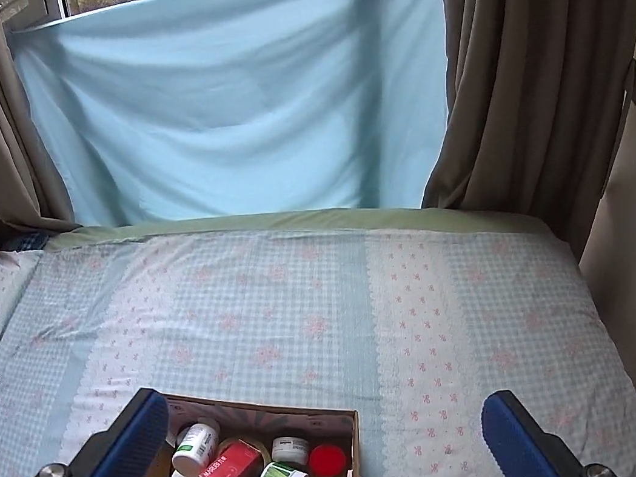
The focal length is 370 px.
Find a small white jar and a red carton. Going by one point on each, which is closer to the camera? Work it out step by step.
Small white jar: at (291, 448), depth: about 50.3 cm
Red carton: at (230, 472), depth: about 45.5 cm
Comparison: 45.5 < 50.3
Closer to the camera: red carton
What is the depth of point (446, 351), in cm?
64.3
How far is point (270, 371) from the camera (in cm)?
64.6
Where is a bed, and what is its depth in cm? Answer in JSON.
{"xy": [322, 298], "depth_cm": 74.7}
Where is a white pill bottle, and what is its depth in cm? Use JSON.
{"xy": [196, 446], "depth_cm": 47.2}
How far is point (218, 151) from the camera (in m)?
1.019
